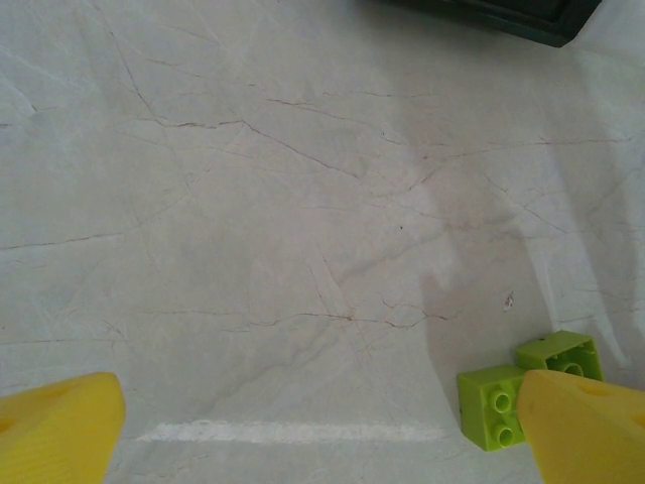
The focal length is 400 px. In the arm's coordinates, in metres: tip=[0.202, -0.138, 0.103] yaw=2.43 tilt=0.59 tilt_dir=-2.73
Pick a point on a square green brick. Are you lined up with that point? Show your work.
Square green brick: pixel (489, 390)
Where the gripper would land: (263, 336)
Offset right in the image ≈ 0.101 m
Offset up in the image ≈ -0.027 m
Image right, in the arm's axes = (cos(yaw), sin(yaw)) = (cos(2.43), sin(2.43)) = (-0.757, 0.653)
Image up, in the arm's axes = (-sin(yaw), cos(yaw)) = (-0.653, -0.757)
Move = offset right × image right + offset up × image up = 0.101 × (-0.757, 0.653) + (-0.027) × (-0.653, -0.757) = (-0.059, 0.086) m
Goal = tip + move = (0.202, -0.138) + (-0.059, 0.086) = (0.143, -0.052) m
Distance to move = √((-0.059)² + 0.086²) = 0.104 m
Lined up (within 0.02 m)? 0.104 ≥ 0.02, so no
